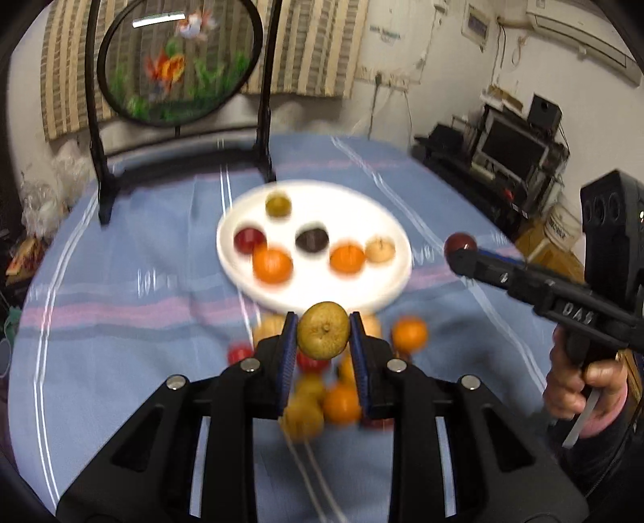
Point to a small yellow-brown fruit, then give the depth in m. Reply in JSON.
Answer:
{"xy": [323, 329], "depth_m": 0.108}

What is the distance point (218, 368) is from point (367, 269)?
0.217 meters

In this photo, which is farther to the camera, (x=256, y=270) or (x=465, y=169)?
(x=465, y=169)

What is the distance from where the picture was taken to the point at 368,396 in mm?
68

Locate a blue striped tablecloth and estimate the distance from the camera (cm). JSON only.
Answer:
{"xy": [120, 301], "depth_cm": 22.2}

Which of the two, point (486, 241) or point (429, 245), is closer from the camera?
point (429, 245)

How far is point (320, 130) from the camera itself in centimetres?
112.0

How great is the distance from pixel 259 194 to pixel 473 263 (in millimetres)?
318

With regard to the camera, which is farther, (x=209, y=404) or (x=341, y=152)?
(x=341, y=152)

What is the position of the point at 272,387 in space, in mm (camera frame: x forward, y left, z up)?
(69, 16, -42)

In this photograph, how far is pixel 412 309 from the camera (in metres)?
0.284

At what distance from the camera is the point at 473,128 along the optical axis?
116.5 cm

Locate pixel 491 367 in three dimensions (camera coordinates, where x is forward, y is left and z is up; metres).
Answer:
(0.229, -0.209, -0.140)

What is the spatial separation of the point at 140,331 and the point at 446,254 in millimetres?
296

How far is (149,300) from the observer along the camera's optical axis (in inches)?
9.19

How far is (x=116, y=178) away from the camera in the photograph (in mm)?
338

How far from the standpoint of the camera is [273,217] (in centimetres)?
36.0

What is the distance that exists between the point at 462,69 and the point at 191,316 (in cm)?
177.3

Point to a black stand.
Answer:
(177,64)

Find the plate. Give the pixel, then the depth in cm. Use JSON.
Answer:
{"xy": [387, 228], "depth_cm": 36.8}

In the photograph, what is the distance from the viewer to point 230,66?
320 millimetres
